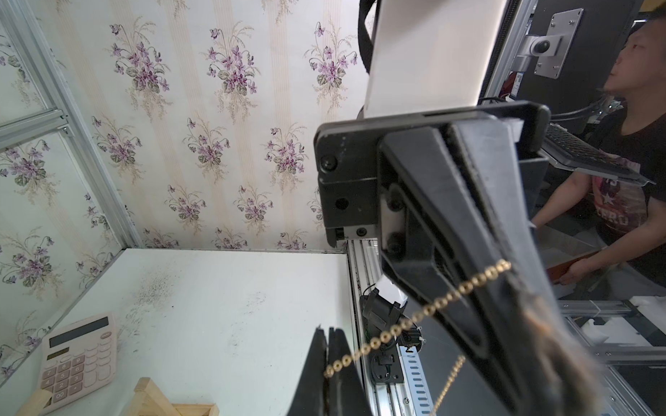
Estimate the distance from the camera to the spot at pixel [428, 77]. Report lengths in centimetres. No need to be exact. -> about 10 cm
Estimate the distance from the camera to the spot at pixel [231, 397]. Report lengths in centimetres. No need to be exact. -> about 48 cm
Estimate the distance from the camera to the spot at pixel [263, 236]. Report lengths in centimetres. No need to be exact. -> about 84 cm
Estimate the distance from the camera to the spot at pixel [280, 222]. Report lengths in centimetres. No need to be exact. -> about 81 cm
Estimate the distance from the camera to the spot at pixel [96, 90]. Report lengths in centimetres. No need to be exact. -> about 58 cm
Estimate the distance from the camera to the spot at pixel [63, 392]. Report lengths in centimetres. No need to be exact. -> about 45 cm
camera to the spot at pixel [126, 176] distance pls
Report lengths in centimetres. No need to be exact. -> about 70 cm
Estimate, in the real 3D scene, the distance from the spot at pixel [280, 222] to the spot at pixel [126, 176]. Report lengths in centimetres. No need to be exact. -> about 46 cm
